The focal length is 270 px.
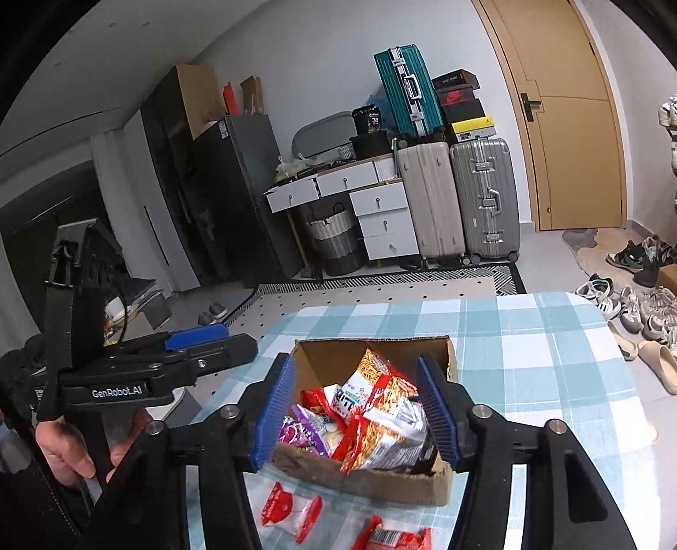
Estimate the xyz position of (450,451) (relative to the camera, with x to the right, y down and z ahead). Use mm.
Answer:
(33, 52, 63)

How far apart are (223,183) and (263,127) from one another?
1.945ft

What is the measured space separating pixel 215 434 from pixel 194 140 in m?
2.466

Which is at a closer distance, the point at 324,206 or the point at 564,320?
the point at 564,320

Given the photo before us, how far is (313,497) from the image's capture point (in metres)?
0.226

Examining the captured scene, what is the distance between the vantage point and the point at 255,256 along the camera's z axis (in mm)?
2140

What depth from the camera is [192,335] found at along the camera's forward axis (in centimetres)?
14.4

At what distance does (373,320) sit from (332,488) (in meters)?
0.351

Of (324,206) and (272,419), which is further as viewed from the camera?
(324,206)

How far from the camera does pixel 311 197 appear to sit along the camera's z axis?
1740 mm

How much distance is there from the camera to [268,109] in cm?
204.2

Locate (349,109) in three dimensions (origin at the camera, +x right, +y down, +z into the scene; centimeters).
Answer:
(6.7, -128.4, 181.9)

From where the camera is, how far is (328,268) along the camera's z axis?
6.600 ft

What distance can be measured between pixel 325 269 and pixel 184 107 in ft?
6.454

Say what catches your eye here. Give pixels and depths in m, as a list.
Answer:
- dark fridge (237, 195): 1.923 m

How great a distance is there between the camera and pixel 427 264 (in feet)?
5.545

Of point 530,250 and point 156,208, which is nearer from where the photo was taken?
point 530,250

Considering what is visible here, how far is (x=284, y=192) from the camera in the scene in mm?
1791
